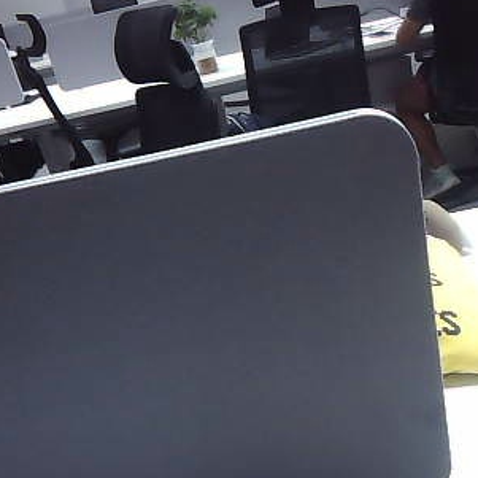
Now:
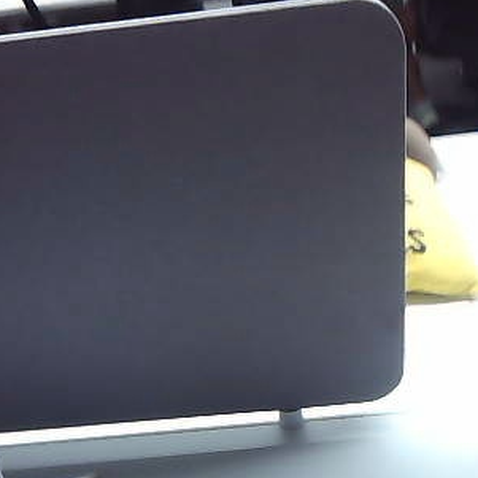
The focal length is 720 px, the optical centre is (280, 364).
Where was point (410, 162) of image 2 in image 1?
[432, 240]
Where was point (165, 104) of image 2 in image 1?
[186, 231]
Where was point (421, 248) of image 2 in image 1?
[455, 329]
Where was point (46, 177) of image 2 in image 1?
[75, 311]
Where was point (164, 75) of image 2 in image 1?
[182, 205]
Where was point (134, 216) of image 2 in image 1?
[163, 340]
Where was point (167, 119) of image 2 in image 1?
[189, 246]
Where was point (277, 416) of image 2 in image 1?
out of view
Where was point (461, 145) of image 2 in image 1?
out of view
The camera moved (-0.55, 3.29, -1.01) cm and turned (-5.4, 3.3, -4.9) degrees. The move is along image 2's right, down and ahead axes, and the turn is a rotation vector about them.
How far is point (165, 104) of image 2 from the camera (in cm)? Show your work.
In image 1: (186, 231)
Lens distortion: small
With the camera's turn undone = (186, 231) rotated by (5.4, -3.3, 4.9) degrees = (156, 148)
Parallax in y = 148 - 104 = 44 px
Pixels from centre = 148 - 364 = -216 px
Depth = (focal length * move down - pixels from centre * move ahead) / parallax = (720 * 3.29 - (-216) * (-1.01)) / 44 = (2368.8 - 218.16) / 44 = 2150.64 / 44 = 48.9 cm
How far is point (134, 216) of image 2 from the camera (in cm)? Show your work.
In image 1: (163, 340)
Lens distortion: small
With the camera's turn undone = (163, 340) rotated by (5.4, -3.3, 4.9) degrees = (124, 259)
Parallax in y = 259 - 216 = 43 px
Pixels from centre = 259 - 364 = -105 px
Depth = (focal length * move down - pixels from centre * move ahead) / parallax = (720 * 3.29 - (-105) * (-1.01)) / 43 = (2368.8 - 106.05) / 43 = 2262.75 / 43 = 52.6 cm
